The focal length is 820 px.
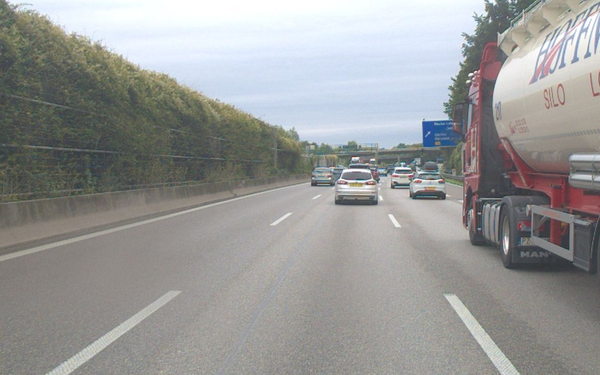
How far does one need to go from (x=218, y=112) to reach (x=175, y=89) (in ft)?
32.0

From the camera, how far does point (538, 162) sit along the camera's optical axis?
1239cm

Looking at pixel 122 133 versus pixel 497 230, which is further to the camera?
pixel 122 133

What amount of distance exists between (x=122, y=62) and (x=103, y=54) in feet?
11.3

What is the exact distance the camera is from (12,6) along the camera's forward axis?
59.3 feet

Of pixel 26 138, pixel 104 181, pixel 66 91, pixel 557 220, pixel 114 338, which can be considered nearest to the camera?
pixel 114 338

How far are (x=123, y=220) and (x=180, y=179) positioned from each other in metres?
7.55

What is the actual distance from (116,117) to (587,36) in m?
17.4

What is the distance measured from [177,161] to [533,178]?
21.9 m

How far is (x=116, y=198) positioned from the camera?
74.7 feet

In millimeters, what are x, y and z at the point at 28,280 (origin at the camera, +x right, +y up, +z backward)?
(-3619, -1183, -11304)

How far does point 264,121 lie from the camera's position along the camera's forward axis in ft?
202

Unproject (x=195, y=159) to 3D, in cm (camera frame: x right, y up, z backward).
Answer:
(-458, 118, -3660)

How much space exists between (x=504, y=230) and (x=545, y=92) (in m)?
3.45

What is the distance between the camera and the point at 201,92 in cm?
3966

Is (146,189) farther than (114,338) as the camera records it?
Yes

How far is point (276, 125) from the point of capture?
70029 mm

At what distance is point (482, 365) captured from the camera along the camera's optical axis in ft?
20.7

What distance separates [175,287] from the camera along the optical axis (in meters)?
10.6

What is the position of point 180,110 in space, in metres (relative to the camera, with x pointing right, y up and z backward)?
(-4.63, 2.87, -32.24)

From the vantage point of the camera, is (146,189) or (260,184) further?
(260,184)

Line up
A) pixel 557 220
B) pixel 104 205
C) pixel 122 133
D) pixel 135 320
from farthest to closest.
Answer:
pixel 122 133 > pixel 104 205 > pixel 557 220 > pixel 135 320

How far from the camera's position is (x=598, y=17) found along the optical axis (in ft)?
27.4
